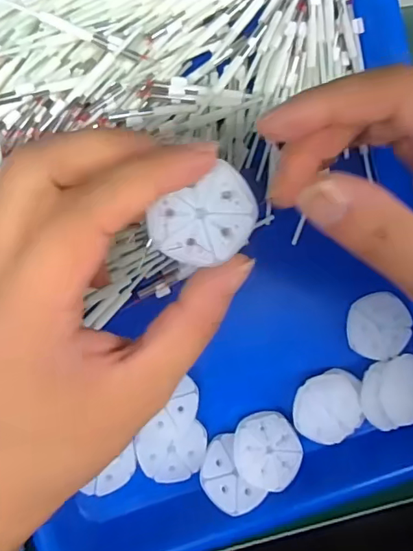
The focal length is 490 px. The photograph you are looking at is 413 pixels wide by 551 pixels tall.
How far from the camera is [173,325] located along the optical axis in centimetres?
17.7

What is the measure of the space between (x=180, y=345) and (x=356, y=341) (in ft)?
0.489

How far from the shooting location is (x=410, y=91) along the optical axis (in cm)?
15.6

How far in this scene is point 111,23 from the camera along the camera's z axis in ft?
0.729

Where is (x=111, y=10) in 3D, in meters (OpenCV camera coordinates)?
(-0.046, -0.128, 0.221)

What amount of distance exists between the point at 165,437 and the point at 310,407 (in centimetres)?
8.2

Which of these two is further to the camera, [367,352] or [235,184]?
[367,352]

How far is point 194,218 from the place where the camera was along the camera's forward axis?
0.175 meters

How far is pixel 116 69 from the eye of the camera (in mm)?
222

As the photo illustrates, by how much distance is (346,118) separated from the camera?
0.165 meters

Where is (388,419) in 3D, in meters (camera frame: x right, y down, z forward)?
(0.102, 0.079, 0.291)

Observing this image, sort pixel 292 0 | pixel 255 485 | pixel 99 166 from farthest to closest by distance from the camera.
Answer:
pixel 255 485 → pixel 292 0 → pixel 99 166

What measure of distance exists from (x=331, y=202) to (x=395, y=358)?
170 mm

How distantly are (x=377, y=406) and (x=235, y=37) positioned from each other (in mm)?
217

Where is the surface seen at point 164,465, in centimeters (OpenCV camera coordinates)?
(-2.3, 10.2, 28.2)

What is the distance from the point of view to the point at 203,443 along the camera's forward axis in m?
0.284

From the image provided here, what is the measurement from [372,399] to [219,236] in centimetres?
16.5

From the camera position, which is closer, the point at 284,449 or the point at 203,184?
the point at 203,184

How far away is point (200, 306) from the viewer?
0.586 ft

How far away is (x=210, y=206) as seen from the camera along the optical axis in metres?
0.174

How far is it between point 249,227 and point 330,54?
0.136 m

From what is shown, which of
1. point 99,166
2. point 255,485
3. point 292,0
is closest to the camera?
point 99,166

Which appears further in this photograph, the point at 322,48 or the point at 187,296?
the point at 322,48
